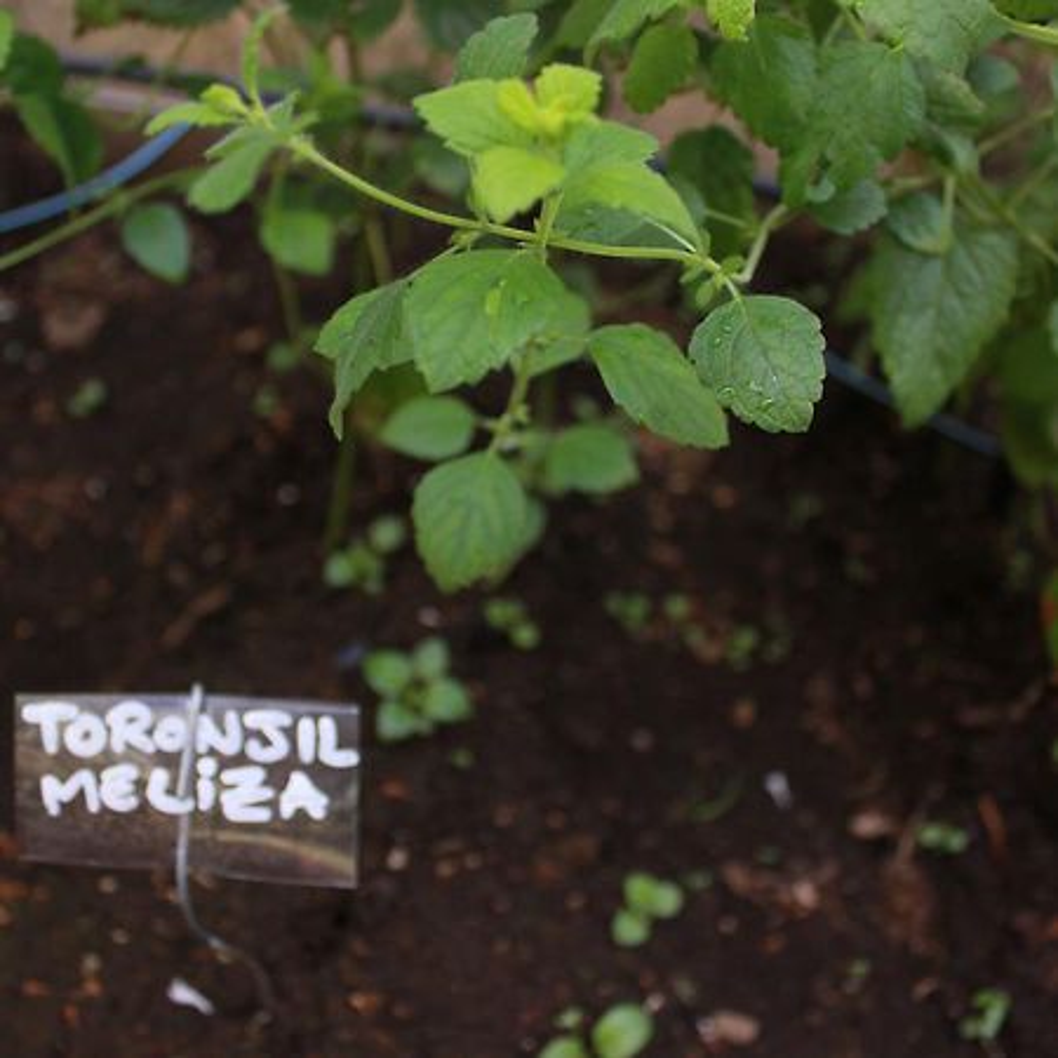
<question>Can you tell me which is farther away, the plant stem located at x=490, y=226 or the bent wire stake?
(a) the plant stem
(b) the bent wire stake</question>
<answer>b</answer>
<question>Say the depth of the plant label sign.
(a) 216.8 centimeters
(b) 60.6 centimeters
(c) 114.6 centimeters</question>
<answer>b</answer>
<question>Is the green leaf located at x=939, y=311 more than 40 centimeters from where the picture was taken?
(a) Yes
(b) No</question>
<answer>a</answer>
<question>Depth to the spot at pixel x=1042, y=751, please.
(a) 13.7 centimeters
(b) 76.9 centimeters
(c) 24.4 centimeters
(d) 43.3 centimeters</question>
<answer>b</answer>
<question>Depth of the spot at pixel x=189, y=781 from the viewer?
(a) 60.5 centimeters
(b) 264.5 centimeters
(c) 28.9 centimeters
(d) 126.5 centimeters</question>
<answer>a</answer>
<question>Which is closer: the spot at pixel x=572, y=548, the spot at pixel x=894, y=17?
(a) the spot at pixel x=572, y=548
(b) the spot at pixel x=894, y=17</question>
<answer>b</answer>
